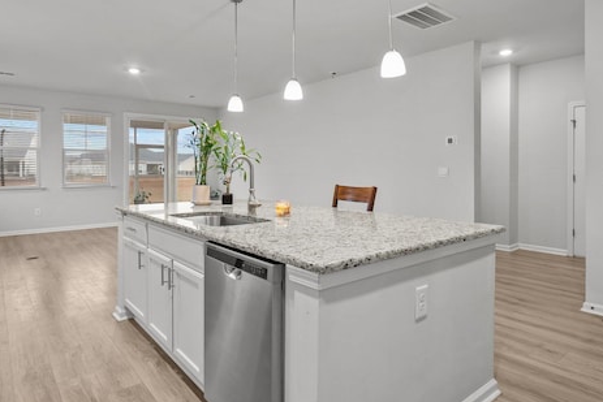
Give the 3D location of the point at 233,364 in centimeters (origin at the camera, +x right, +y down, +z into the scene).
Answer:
(-28, 66, 162)

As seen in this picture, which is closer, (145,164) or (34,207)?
(34,207)

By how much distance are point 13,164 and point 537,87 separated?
27.2 ft

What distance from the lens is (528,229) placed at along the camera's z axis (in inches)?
212

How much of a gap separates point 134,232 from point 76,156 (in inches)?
214

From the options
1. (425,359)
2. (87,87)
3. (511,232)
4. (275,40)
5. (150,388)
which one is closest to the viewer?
(425,359)

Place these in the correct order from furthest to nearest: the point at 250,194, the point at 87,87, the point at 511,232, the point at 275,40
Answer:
the point at 87,87 > the point at 511,232 > the point at 275,40 > the point at 250,194

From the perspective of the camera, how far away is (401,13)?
330 centimetres

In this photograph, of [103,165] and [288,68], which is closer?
[288,68]

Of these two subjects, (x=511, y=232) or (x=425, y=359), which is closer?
(x=425, y=359)

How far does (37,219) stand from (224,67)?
175 inches

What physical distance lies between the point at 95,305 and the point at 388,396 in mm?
2750

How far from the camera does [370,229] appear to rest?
1871 millimetres

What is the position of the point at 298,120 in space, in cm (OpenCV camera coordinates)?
(-5, -141, 657)

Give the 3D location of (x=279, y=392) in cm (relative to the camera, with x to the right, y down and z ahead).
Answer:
(-8, 65, 138)

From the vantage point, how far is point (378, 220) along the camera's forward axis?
2.20 metres

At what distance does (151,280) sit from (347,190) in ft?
5.10

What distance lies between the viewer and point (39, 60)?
4.86m

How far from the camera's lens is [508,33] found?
3919 millimetres

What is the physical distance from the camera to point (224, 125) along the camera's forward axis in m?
8.61

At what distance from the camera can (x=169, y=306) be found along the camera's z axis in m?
2.23

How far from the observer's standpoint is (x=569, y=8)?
3.32 m

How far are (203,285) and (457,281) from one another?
115 cm
